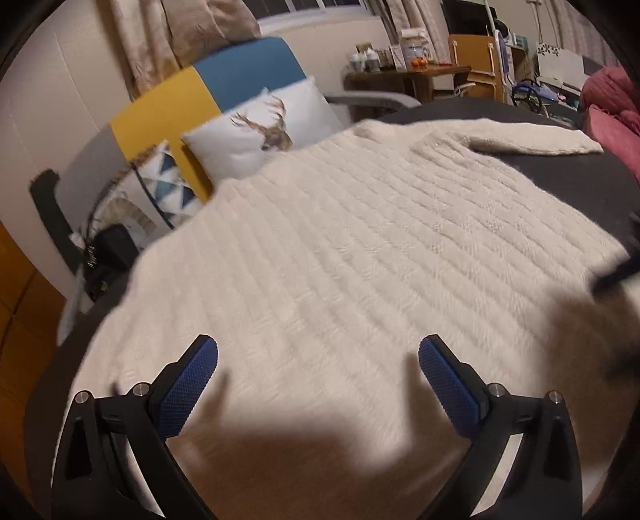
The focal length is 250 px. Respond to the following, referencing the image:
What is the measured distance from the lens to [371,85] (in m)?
1.07

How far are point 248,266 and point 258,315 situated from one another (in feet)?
0.18

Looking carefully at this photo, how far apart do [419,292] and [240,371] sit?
4.71 inches

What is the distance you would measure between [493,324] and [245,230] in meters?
0.23

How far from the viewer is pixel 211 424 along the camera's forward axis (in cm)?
12.1

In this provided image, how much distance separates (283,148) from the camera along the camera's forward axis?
722 millimetres

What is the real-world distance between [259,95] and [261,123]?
181 millimetres

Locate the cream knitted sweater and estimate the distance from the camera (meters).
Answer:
(360,239), 0.182 meters

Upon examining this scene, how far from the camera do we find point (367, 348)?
12.8 centimetres

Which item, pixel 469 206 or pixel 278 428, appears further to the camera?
pixel 469 206

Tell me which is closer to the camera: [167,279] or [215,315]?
[215,315]

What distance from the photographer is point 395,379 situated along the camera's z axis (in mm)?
114

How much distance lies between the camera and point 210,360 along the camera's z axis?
109 mm

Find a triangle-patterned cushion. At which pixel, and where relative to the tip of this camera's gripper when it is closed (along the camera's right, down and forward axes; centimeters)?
[168,180], offset (-45.5, -30.5, 51.1)

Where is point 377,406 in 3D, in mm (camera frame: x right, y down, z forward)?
(31, 69, 107)

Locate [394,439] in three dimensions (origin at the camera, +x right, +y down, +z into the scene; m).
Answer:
(0.038, 0.082, 0.094)

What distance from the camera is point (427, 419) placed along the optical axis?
9.6cm

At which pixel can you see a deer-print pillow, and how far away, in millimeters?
(260, 132), 683 millimeters

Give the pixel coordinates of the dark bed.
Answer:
[560,187]

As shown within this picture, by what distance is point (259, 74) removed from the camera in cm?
70.7

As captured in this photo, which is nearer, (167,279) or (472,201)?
(472,201)

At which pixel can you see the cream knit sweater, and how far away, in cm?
[340, 239], 19.0 cm
